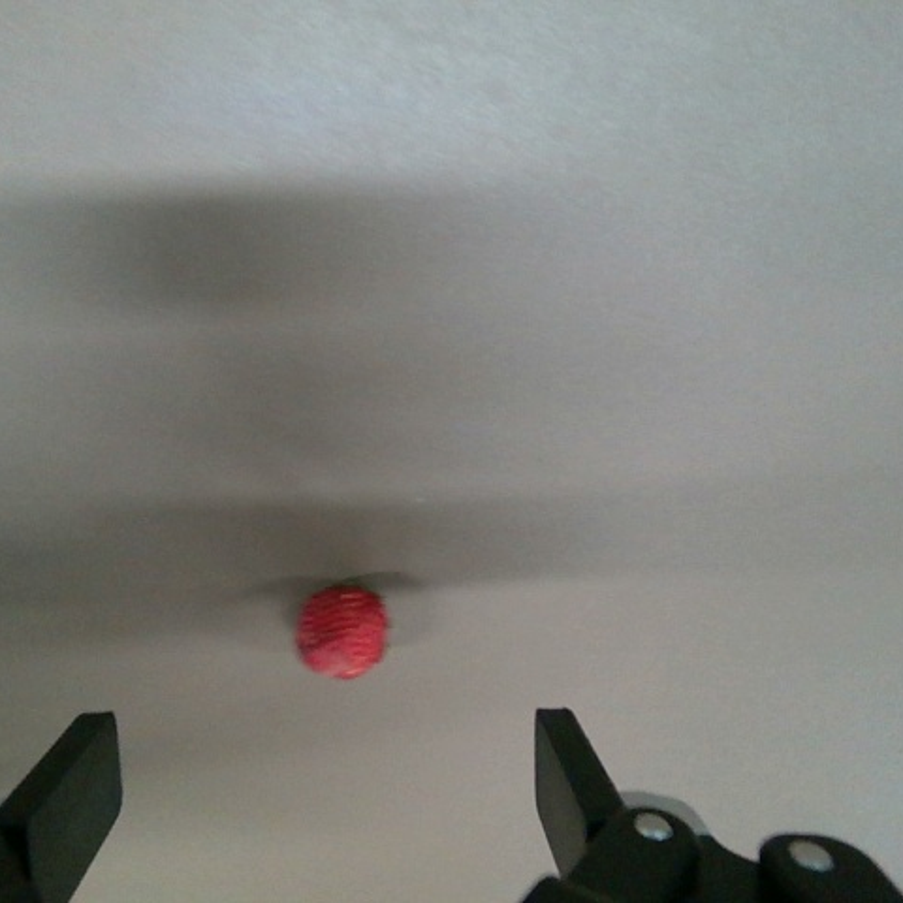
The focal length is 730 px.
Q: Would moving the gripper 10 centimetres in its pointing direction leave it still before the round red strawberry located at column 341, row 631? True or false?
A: false
